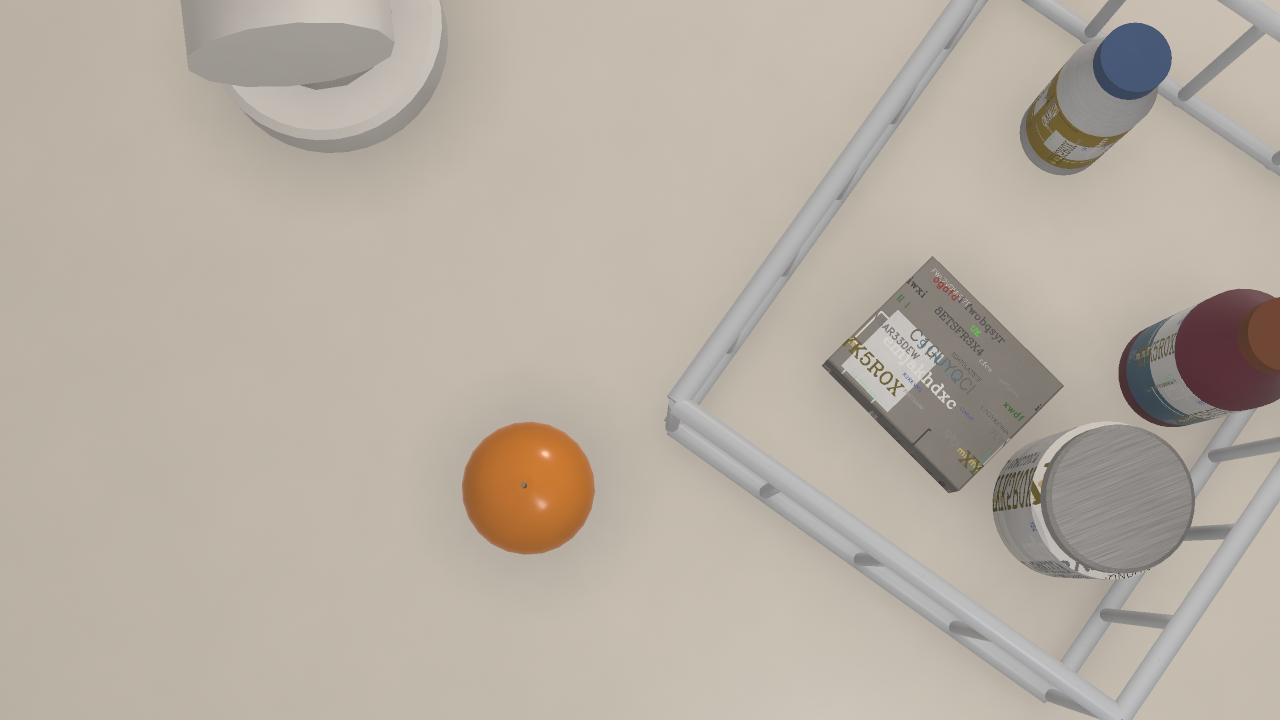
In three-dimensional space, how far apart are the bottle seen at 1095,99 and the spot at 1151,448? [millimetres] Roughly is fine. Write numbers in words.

One hundred fifty-three millimetres

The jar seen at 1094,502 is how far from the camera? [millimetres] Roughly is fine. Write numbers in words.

Seven hundred fifty-one millimetres

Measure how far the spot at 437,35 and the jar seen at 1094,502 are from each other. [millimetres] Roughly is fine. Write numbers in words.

Three hundred seventy-six millimetres

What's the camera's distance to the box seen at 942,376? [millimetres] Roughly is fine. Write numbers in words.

Eight hundred thirty-nine millimetres

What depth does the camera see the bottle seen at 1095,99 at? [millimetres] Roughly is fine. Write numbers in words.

Seven hundred seventy-three millimetres

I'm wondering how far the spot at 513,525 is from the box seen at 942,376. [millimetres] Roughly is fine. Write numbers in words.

Two hundred thirteen millimetres

